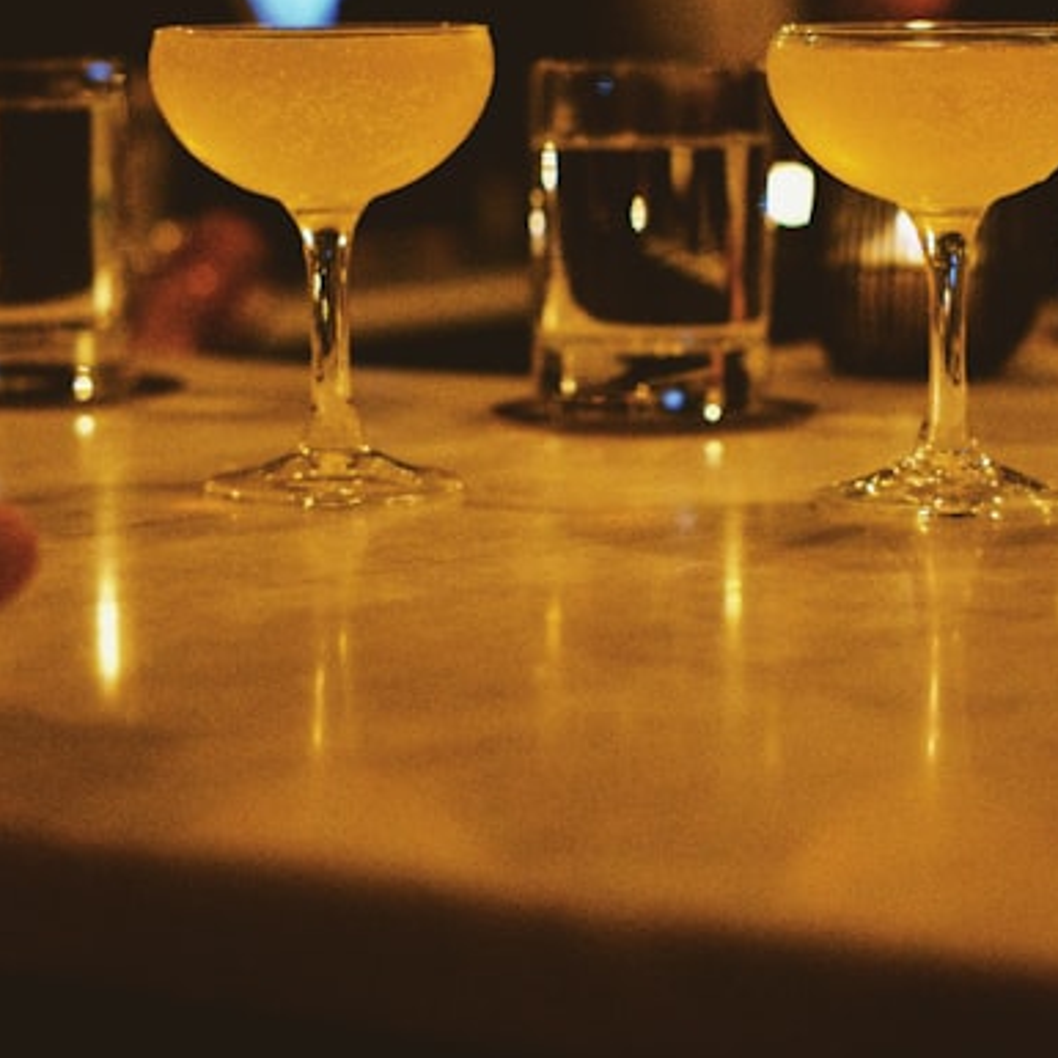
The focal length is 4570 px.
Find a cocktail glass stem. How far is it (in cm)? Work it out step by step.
Position in the image: (333, 405)
Opposite edges: (322, 215), (339, 509)
Size in the image = √((339 − 322)² + (509 − 215)²) = 294 px
Real size ≈ 8.2 cm
Depth = focal length × real size ÷ size in the image = 4570 × 8.2 ÷ 294 = 127.5 cm
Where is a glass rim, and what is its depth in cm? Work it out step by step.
Position in the image: (314, 31)
Opposite edges: (155, 31), (487, 28)
Size in the image = √((487 − 155)² + (31 − 28)²) = 332 px
Real size ≈ 9.3 cm
Depth = focal length × real size ÷ size in the image = 4570 × 9.3 ÷ 332 = 128.0 cm
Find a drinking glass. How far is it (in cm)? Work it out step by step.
Position in the image: (943, 177)
Opposite edges: (938, 23), (960, 512)
Size in the image = √((960 − 938)² + (512 − 23)²) = 489 px
Real size ≈ 13.2 cm
Depth = focal length × real size ÷ size in the image = 4570 × 13.2 ÷ 489 = 123.4 cm
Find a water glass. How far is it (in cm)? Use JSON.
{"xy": [9, 229], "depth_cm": 142.9}
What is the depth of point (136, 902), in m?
0.864
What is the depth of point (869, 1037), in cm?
81.8
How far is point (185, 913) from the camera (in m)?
0.861
